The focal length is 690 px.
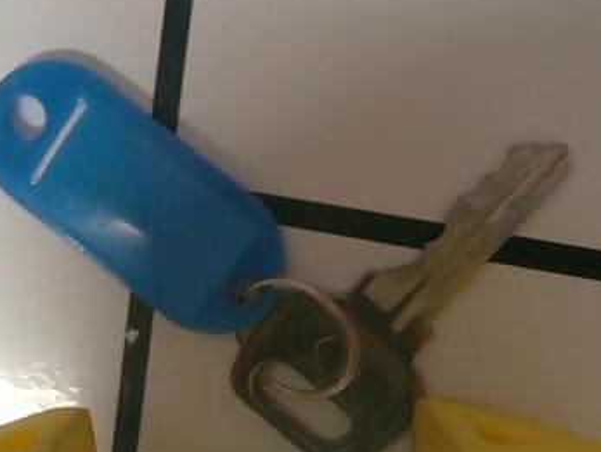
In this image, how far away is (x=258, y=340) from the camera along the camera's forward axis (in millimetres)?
96

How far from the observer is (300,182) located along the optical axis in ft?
0.30

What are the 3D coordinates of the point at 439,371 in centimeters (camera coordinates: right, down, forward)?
(1.8, 1.9, 9.5)

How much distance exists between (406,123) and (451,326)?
27 mm

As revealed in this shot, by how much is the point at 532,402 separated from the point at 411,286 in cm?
2.2

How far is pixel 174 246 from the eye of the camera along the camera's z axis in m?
0.09

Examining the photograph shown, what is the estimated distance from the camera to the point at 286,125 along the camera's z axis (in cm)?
9.1

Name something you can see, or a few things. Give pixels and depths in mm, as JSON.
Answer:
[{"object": "blue plastic tag", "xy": [129, 191], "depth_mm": 91}, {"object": "keys", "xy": [331, 373], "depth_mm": 95}]

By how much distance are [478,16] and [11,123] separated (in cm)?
6.4

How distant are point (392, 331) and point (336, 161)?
0.02m

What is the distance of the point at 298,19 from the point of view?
0.289 ft

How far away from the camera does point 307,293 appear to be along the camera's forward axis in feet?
0.31

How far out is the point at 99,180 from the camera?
91 mm

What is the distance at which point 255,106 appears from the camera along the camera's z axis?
91mm

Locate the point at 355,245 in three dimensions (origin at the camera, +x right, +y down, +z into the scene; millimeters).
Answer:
(7, 2, 93)
